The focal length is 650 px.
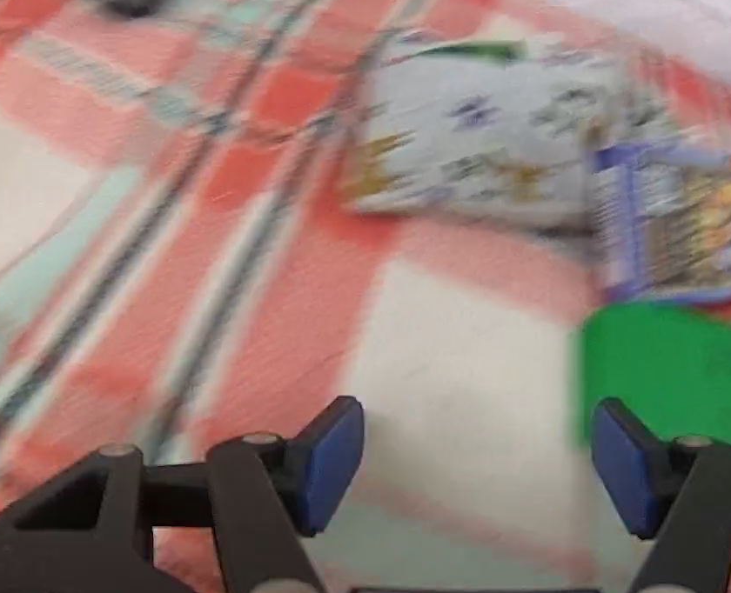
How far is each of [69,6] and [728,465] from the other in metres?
0.308

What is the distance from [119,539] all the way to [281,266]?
0.129 meters

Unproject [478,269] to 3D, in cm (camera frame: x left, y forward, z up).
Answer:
(-3.7, 21.2, 0.9)

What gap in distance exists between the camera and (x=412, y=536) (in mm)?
155

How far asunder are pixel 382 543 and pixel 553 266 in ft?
0.384

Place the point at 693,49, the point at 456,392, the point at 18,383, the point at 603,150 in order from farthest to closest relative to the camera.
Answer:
the point at 693,49, the point at 603,150, the point at 456,392, the point at 18,383

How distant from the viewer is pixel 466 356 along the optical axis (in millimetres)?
192

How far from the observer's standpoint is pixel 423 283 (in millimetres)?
204

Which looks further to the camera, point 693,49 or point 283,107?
point 693,49

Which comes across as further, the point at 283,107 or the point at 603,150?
the point at 283,107

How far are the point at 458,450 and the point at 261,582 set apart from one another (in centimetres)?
11.3

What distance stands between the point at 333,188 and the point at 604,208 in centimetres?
9.3

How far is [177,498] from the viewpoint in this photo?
9.4cm

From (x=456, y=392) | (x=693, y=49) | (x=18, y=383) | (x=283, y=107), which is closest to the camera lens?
(x=18, y=383)

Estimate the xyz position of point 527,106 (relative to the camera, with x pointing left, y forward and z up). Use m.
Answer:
(-0.054, 0.208, 0.064)

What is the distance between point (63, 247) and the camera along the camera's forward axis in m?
0.188

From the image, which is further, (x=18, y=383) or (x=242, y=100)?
(x=242, y=100)

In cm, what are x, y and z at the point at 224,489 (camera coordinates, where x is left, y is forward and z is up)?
(2.1, 8.7, -2.7)

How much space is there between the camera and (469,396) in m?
0.183

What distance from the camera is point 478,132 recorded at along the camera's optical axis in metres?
0.206

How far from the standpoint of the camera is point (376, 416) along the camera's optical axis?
0.174 m

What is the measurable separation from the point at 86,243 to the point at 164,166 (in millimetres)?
42

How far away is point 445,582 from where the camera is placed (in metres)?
0.149
